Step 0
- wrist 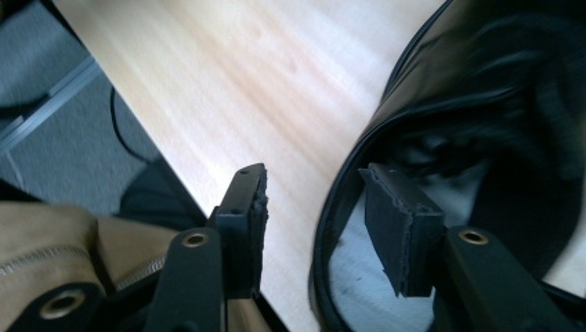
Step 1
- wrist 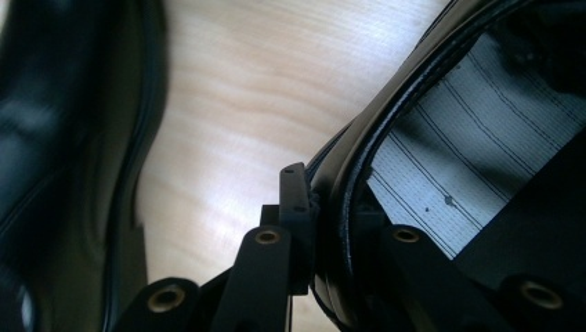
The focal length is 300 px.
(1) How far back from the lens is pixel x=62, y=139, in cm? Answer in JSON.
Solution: {"result_cm": 17.0}
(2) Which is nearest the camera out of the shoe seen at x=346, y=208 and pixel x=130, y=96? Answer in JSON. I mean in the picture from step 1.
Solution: {"result": "shoe seen at x=346, y=208"}
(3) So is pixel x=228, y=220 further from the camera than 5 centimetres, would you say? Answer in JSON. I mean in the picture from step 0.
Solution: {"result": true}
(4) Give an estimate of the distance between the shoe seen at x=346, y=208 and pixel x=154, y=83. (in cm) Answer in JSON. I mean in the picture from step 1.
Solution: {"result_cm": 18.7}
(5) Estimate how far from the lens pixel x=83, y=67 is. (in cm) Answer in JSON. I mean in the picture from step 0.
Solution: {"result_cm": 124.4}
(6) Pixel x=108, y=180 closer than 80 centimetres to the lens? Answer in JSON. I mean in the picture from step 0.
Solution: {"result": false}
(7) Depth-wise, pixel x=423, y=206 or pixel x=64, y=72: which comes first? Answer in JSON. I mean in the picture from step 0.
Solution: {"result": "pixel x=423, y=206"}
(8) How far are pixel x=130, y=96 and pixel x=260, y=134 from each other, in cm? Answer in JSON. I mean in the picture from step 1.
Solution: {"result_cm": 9.0}
